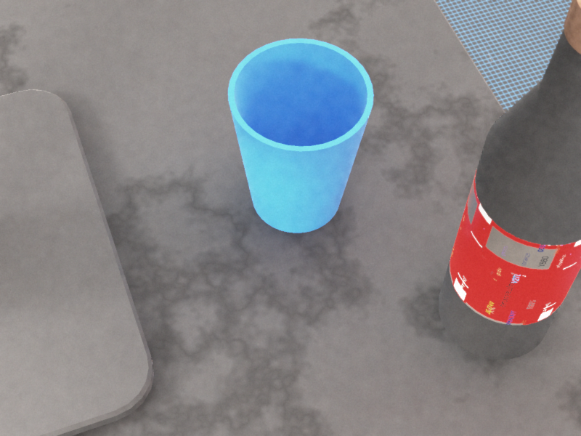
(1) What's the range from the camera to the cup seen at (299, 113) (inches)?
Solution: 22.3 inches.
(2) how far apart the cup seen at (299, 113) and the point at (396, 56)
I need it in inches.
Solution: 4.3 inches.
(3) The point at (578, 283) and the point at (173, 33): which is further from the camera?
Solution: The point at (173, 33).
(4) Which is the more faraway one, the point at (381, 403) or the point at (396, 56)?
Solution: The point at (396, 56).
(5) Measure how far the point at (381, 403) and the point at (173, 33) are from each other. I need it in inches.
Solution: 11.0 inches.
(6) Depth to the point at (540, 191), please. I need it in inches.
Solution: 16.2 inches.
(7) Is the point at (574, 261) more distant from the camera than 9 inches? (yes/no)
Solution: Yes.
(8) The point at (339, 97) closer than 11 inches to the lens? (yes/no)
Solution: No.
